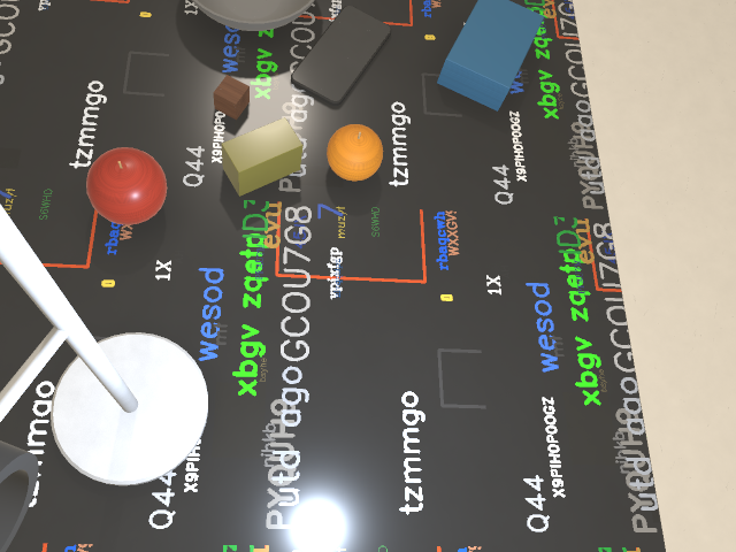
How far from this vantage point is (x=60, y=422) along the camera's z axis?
2.060ft

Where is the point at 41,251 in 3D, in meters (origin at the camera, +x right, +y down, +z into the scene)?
(-0.339, -0.026, 0.702)

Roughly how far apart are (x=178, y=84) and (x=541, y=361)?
51.9 cm

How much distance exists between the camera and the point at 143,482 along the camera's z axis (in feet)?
2.05

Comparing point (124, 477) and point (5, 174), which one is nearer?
point (124, 477)

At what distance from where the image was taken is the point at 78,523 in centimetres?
61.1

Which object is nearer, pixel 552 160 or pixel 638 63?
pixel 552 160

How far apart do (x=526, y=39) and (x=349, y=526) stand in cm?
59.9

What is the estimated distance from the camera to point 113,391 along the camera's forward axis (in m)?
0.56

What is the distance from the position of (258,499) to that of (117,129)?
0.44 metres

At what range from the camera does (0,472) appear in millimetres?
413

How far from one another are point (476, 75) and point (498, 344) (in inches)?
12.63

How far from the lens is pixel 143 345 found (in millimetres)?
668

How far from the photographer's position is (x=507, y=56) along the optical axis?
2.748ft

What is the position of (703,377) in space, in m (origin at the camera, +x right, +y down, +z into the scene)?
(0.828, 0.252, 1.756)

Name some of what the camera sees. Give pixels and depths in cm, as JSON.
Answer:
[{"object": "phone", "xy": [340, 55], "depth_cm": 84.8}, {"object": "block", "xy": [261, 156], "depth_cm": 72.7}, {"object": "box", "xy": [490, 51], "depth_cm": 83.7}]

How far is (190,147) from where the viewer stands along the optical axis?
0.78m

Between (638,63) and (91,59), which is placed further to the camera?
(638,63)
